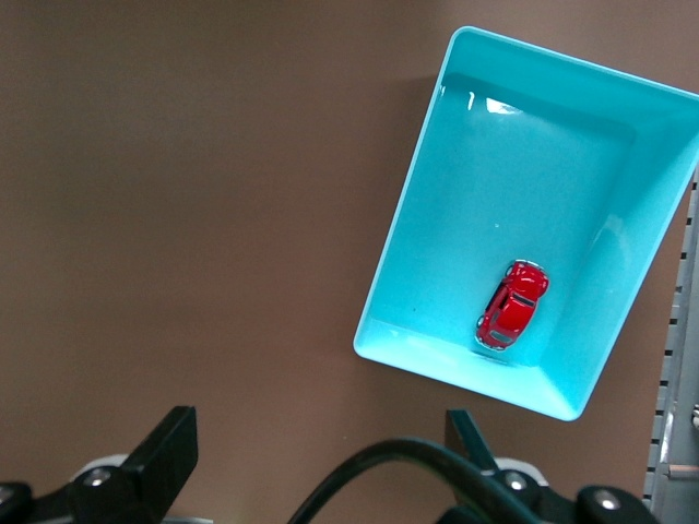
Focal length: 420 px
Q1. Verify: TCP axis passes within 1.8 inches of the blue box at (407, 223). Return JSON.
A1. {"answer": false}

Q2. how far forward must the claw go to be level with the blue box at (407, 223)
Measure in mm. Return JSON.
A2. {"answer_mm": 340}

